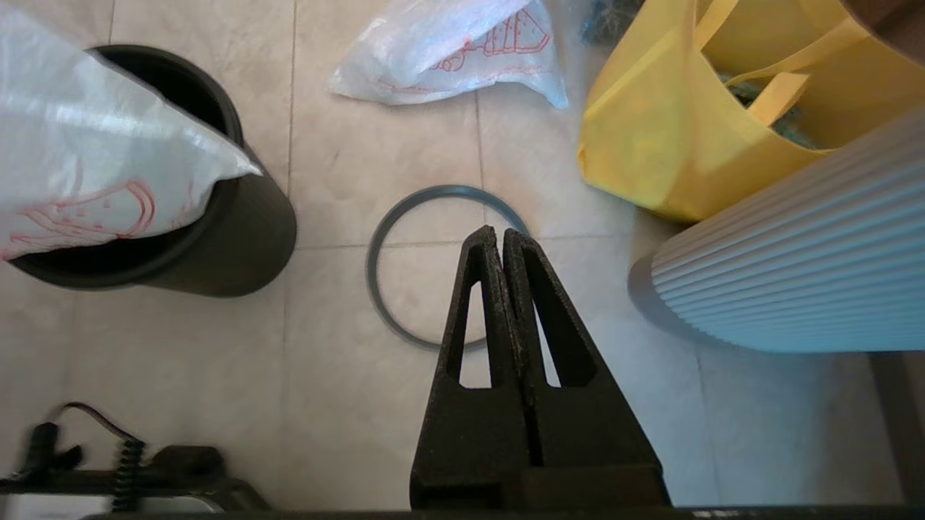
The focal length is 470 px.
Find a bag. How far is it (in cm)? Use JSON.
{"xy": [441, 48], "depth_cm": 65.8}
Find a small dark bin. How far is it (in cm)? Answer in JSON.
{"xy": [220, 257], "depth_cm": 50.3}
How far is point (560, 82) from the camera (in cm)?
73.2
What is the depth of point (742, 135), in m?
0.436
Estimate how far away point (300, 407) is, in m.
0.653
